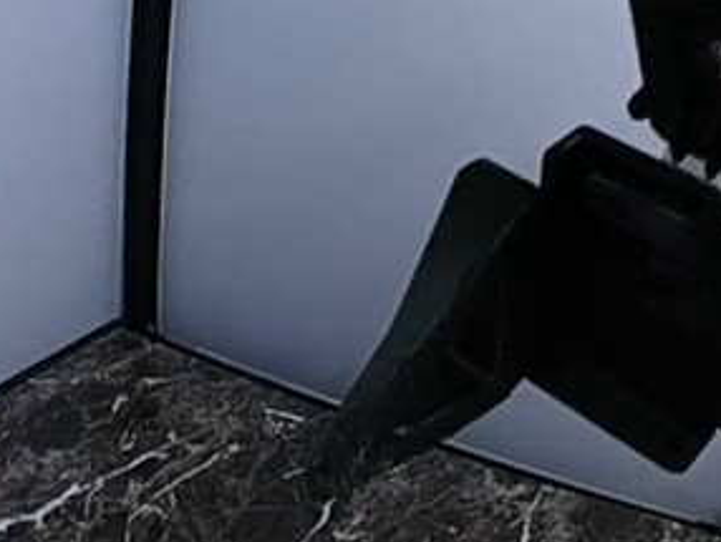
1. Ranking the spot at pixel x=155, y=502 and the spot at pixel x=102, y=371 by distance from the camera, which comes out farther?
The spot at pixel x=102, y=371
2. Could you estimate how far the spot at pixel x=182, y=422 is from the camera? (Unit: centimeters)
76.5 cm
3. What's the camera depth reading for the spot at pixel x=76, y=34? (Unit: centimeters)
78.3 cm
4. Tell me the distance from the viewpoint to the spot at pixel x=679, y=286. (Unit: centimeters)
17.3 cm
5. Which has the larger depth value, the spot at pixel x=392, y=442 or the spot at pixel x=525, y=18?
The spot at pixel x=525, y=18
